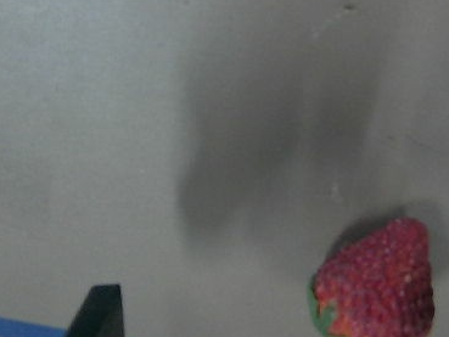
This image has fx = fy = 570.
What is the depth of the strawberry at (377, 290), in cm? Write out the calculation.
Physical span ≈ 3.1 cm
Edge pixels: (310, 297), (432, 286)
Span in pixels = √((432 - 310)² + (297 - 286)²) = 122 px
Distance = focal length · physical span / span in pixels = 570 · 3.1 / 122 = 14.5 cm
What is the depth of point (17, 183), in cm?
15.8
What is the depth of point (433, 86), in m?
0.137
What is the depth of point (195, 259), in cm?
16.6
